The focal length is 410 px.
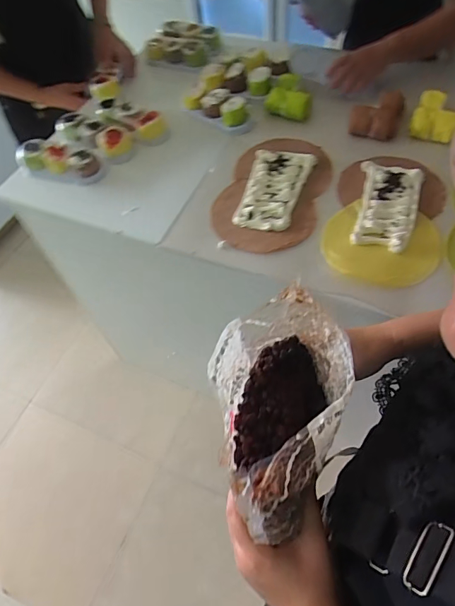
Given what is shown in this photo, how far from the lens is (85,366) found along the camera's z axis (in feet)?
5.41

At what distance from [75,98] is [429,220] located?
98.8cm

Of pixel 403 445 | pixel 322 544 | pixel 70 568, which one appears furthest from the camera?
pixel 70 568

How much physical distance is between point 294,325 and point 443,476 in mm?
192

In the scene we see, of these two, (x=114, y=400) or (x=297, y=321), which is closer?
(x=297, y=321)

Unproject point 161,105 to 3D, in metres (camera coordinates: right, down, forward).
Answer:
(-0.188, -0.561, 1.175)

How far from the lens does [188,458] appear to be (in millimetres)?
1543

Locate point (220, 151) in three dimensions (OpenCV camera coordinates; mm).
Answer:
(-17, -349, 953)

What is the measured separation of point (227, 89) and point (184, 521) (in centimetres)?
134.8

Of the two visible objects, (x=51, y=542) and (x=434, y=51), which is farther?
(x=51, y=542)

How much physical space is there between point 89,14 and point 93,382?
4.125 feet

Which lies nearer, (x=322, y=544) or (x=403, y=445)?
(x=403, y=445)

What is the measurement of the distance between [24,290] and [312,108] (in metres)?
1.59

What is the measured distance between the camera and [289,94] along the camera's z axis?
1.00 meters

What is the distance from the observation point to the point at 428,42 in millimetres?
1033

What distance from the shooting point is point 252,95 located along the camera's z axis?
3.547 feet

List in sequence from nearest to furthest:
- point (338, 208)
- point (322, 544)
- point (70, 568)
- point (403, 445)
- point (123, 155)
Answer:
point (403, 445) → point (322, 544) → point (338, 208) → point (123, 155) → point (70, 568)

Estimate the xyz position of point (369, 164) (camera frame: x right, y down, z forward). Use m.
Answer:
(0.304, -0.296, 0.887)

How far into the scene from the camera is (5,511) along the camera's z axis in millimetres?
1491

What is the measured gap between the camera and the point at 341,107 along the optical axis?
1.03 meters

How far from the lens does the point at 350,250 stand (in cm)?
76.1

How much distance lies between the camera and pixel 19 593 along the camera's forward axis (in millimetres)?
1386

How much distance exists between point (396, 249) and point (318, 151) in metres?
0.33
